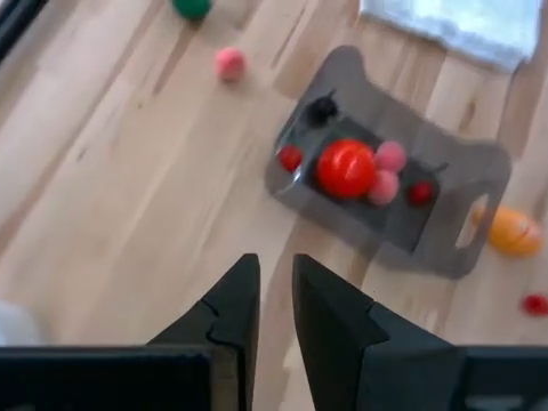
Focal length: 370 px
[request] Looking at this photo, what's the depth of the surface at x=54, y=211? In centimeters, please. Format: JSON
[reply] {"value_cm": 31.7}
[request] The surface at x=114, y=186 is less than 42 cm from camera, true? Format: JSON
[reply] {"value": true}
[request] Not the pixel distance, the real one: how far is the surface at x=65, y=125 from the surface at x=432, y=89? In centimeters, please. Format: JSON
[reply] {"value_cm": 40.2}
